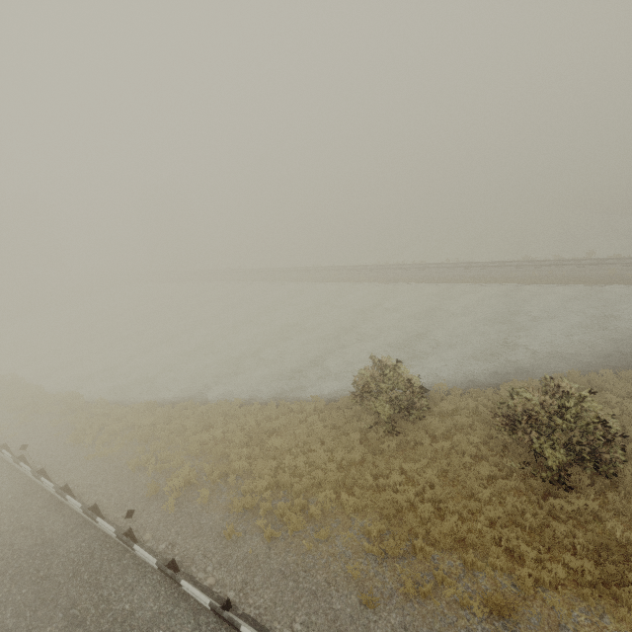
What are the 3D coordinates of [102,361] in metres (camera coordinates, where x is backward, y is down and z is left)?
(-26.06, 3.79, 17.63)

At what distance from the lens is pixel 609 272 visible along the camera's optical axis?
23797 mm

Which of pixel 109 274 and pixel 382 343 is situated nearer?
pixel 382 343

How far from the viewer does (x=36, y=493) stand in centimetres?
1246

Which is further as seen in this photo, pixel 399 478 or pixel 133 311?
pixel 133 311

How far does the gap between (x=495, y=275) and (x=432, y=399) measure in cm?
1909

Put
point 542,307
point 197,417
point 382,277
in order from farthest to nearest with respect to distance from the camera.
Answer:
1. point 382,277
2. point 542,307
3. point 197,417

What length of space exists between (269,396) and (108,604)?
9792 mm

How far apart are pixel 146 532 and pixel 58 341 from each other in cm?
3171

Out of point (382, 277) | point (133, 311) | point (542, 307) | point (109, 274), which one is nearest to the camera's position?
point (542, 307)

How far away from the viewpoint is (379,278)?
33.7m

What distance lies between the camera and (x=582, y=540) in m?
8.09

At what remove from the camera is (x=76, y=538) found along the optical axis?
1029 centimetres

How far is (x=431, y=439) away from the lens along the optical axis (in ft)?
39.9

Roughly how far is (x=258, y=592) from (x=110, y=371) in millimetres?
21217

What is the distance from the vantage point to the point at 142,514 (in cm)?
1098

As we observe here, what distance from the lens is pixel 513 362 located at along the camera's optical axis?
16.4m

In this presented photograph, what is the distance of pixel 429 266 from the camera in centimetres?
3378

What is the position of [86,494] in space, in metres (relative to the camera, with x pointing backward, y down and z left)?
(-12.23, 6.90, 8.89)

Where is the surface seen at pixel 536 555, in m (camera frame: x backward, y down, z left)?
(-8.19, 6.20, -5.72)

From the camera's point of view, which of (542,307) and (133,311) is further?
(133,311)
